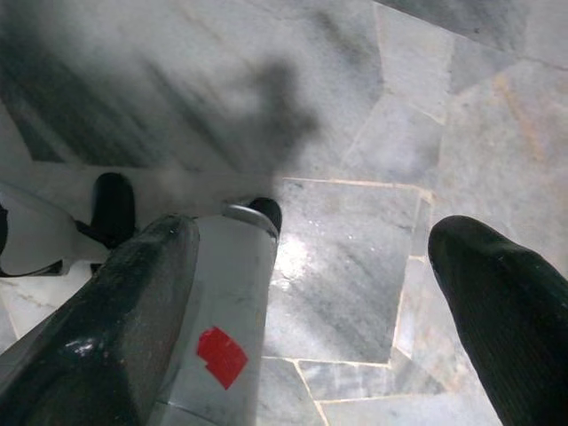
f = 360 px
(1) Which would the camera see as farther away: the red sticker at [222, 354] or the point at [85, 158]? Answer in a sentence.
Solution: My answer is the point at [85, 158].
(2) camera to the point at [335, 35] distance pls
Answer in a sentence.
Solution: It's 607 millimetres away.
(3) I'm trying to figure out if the point at [117, 143] or the point at [50, 229] is closer to the camera. Which? Answer in a sentence.
Solution: That would be the point at [50, 229].
(4) What's the depth to the point at [199, 368]? Answer in a sentence.
Solution: The camera is 115 millimetres from the point at [199, 368].
(5) I'd like the distance from the camera to the point at [139, 257]. Answer in a sentence.
Solution: I'd say 71 millimetres.
(6) How far do you reckon the red sticker at [222, 354] is from the point at [199, 368]? Tell me briefly.
Solution: Estimated: 10 millimetres.
